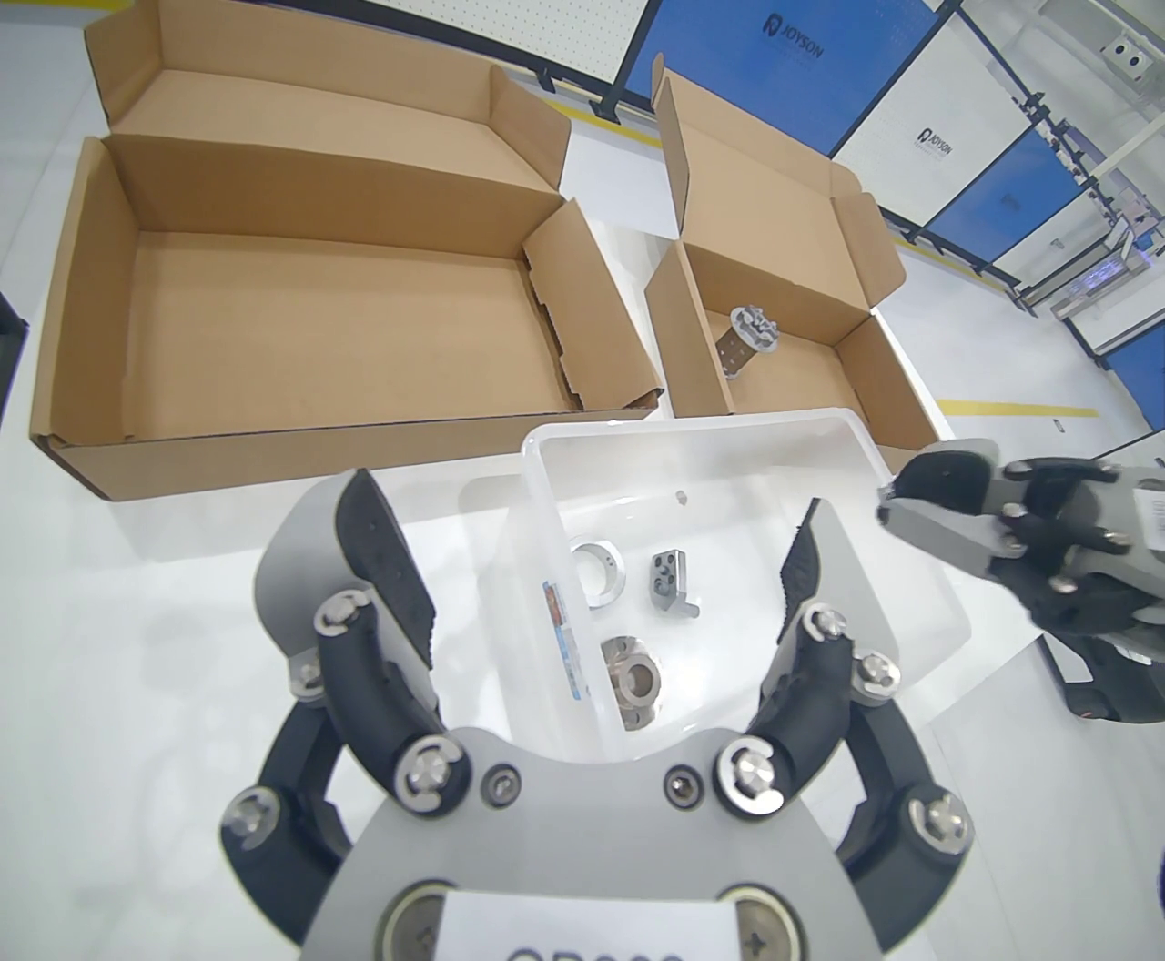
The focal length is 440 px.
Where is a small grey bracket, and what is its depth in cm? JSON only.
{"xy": [669, 565], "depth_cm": 31.5}
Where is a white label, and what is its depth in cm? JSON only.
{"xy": [479, 925], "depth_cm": 4.7}
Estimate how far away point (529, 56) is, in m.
1.664
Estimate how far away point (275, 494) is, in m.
0.251
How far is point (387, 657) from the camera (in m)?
0.082
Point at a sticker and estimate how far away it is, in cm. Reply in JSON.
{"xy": [572, 659], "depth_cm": 19.8}
